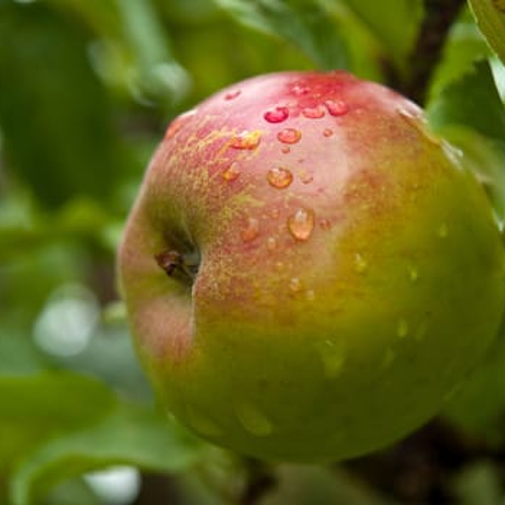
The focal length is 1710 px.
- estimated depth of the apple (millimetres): 310
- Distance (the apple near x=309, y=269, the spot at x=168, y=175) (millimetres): 44
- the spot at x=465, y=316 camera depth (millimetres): 327
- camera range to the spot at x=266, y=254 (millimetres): 313
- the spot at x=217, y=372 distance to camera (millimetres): 321
